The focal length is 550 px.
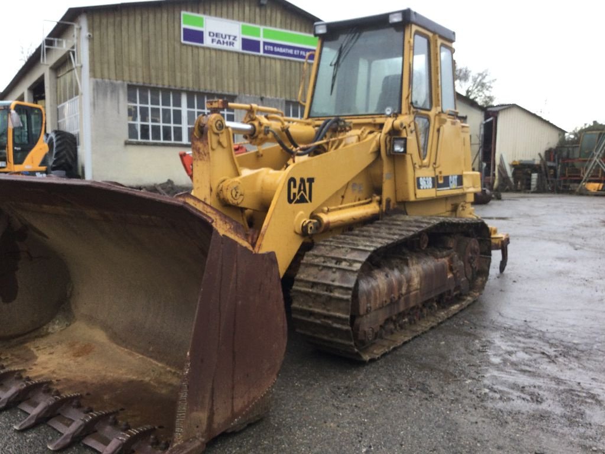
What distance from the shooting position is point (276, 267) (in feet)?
9.81

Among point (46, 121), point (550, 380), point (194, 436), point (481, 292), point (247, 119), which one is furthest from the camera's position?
point (46, 121)

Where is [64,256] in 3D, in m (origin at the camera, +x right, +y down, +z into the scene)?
(-1.78, 0.22, 4.16)

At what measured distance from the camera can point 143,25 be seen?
547 inches

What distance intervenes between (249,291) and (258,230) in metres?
1.47

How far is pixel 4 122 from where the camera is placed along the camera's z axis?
13.4 meters

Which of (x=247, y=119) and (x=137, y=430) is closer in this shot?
(x=137, y=430)

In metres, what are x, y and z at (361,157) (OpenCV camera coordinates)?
(0.50, -0.59, 4.68)

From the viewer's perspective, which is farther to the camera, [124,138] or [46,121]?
[46,121]

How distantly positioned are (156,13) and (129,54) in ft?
4.30

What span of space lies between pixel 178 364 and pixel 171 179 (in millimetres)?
11786

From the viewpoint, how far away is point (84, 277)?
4.18 metres

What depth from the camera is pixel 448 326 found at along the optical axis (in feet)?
16.9

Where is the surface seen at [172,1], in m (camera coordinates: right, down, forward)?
(-3.32, -5.75, 14.14)

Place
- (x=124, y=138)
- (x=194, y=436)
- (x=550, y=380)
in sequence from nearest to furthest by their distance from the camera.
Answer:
(x=194, y=436) < (x=550, y=380) < (x=124, y=138)

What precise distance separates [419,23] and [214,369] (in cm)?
398

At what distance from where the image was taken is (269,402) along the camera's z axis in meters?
3.09

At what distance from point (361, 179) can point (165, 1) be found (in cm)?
1133

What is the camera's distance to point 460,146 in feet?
20.2

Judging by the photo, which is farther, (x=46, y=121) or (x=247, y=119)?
(x=46, y=121)

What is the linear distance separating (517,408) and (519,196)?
74.3 feet

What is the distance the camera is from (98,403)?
3105mm

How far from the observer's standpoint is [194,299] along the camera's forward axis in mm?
3586
